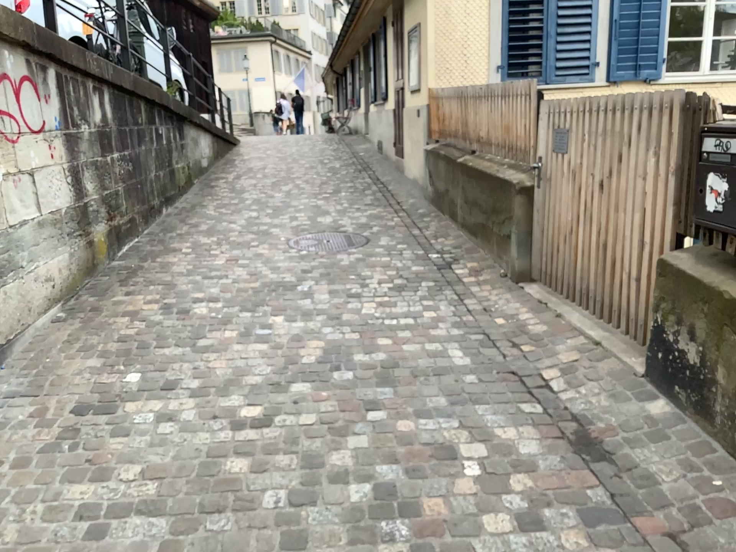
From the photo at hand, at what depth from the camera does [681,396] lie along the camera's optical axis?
2510 millimetres

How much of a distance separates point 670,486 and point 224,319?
8.34 feet

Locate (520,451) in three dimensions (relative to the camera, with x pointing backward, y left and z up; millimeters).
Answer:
(-2418, -622, -686)

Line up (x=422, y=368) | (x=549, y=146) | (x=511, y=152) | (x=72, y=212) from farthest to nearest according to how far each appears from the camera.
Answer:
(x=511, y=152)
(x=72, y=212)
(x=549, y=146)
(x=422, y=368)

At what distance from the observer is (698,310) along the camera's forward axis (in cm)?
237

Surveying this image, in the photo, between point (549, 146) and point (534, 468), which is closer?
point (534, 468)

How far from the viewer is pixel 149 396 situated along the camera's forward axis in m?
2.82

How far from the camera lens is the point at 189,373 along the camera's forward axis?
9.98 ft

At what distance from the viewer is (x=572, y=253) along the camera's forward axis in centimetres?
365

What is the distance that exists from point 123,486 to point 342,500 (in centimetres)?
78

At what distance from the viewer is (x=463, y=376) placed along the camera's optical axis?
3043 millimetres

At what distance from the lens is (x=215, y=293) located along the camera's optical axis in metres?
4.22

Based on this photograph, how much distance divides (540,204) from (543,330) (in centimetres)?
95

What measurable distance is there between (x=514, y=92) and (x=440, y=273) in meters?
1.41

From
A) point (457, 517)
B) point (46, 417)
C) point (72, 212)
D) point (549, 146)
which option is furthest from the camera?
point (72, 212)

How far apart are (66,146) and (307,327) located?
82.5 inches

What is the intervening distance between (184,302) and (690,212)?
9.75 ft

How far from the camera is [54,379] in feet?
9.77

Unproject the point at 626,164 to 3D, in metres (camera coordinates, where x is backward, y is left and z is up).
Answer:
(-2.99, -1.28, 0.54)

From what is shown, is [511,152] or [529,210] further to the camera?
[511,152]

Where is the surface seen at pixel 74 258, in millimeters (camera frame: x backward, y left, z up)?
(-4176, 1941, 119)

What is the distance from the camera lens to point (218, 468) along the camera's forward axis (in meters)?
2.30

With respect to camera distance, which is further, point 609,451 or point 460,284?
point 460,284
